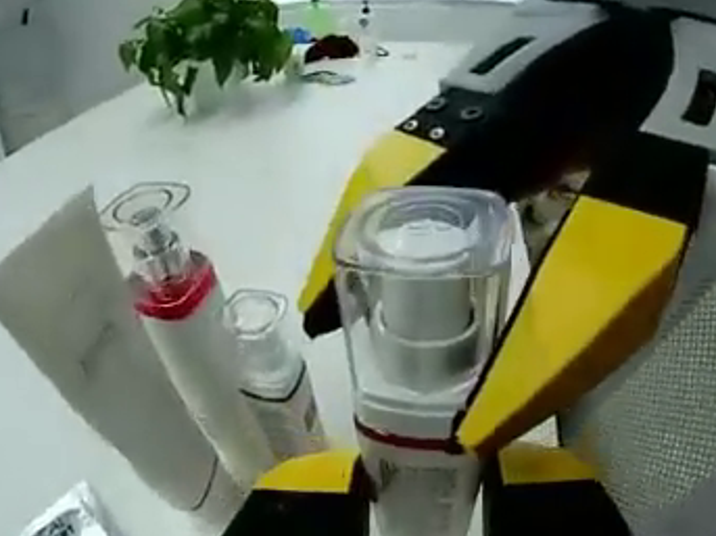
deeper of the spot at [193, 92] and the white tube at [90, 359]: The spot at [193, 92]
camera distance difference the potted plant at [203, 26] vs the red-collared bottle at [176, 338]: 55 cm
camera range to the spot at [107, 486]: 23 cm
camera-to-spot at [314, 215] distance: 49 cm
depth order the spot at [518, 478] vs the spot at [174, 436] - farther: The spot at [174, 436]
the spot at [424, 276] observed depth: 6 cm
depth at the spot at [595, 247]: 7 cm
